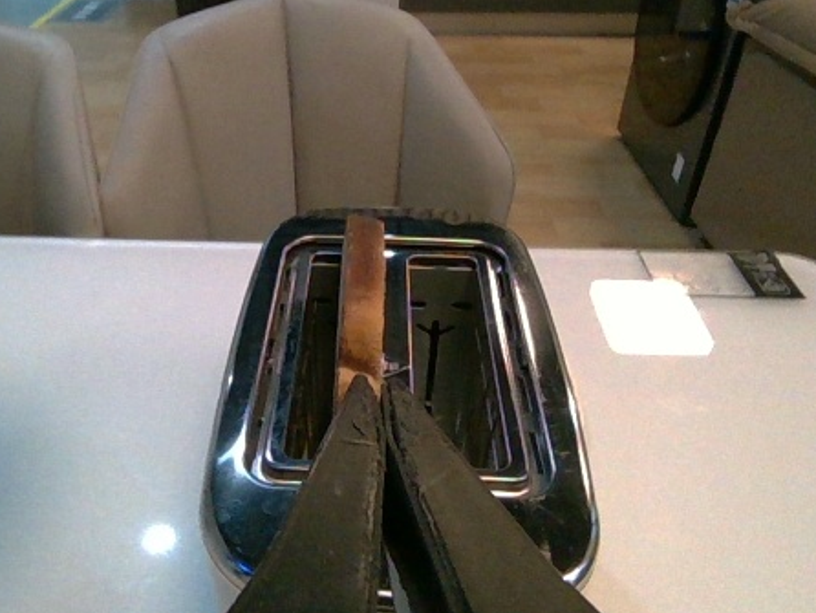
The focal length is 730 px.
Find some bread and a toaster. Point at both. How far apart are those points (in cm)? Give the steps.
Bread: at (363, 297), depth ~ 31.3 cm
Toaster: at (262, 467), depth ~ 28.3 cm
Gap across the image ~ 7.6 cm
Depth gap = 31.3 - 28.3 = 3.0 cm
Distance = sqrt(gap across the image**2 + depth gap**2) = sqrt(7.6**2 + 3.0**2) = 8.2 cm
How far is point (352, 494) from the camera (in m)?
0.075
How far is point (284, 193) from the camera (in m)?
0.946
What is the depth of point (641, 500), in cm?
49.1
